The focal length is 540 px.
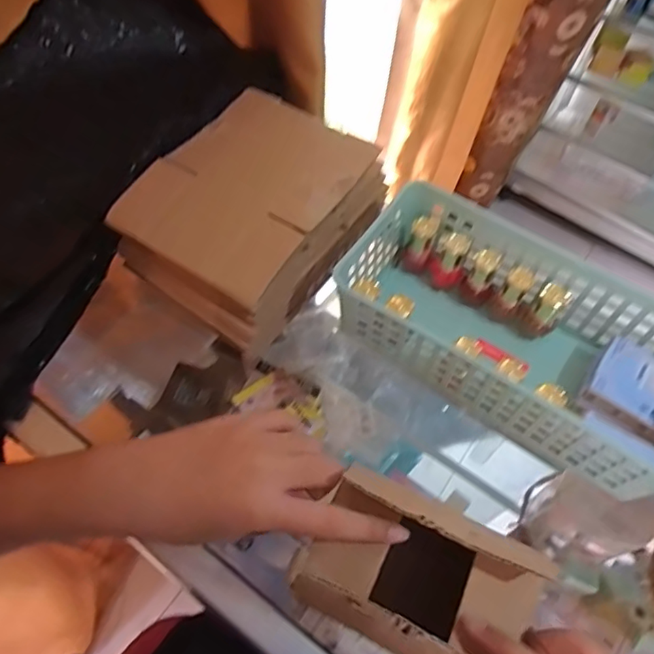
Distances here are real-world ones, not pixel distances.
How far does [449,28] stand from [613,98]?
0.929 meters

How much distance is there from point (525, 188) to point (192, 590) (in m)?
1.727

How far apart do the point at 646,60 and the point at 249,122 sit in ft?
4.565

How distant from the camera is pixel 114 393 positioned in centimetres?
68.3

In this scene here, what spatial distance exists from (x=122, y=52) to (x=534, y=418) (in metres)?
0.560

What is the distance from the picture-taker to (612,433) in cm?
37.7

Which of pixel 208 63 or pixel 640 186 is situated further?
pixel 640 186

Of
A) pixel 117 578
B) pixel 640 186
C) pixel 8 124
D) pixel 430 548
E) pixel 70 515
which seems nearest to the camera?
pixel 70 515

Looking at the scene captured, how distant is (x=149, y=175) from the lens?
475 mm

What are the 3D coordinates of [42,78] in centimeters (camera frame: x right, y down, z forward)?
(-28.2, -24.6, 53.6)

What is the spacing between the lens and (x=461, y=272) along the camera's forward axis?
0.488 metres

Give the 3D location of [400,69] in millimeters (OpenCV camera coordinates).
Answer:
(133, -466, 969)

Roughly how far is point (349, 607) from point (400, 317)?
0.723ft

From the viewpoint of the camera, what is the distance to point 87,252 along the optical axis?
1.531 ft

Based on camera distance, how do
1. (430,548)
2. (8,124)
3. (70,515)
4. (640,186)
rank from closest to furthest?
(70,515) → (430,548) → (8,124) → (640,186)

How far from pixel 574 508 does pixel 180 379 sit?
44.9cm

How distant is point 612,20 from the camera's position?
4.830ft

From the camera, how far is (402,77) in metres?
0.980

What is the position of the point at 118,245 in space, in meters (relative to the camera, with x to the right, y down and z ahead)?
(-0.189, -0.074, 0.492)

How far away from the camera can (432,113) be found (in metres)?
1.025

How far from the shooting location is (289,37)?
499mm

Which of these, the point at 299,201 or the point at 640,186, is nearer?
the point at 299,201

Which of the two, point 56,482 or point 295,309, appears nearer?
point 56,482
